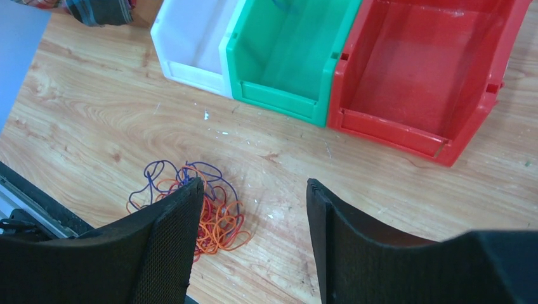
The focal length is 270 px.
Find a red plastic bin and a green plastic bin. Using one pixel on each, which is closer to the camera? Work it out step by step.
Red plastic bin: at (420, 68), depth ≈ 29.1 cm
Green plastic bin: at (286, 42), depth ≈ 35.5 cm
Depths: 29.1 < 35.5
Closer: red plastic bin
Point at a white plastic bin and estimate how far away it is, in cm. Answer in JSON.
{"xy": [195, 23], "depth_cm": 38.8}
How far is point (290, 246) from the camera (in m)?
0.31
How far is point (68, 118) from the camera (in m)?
0.50
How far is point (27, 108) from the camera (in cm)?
55.3
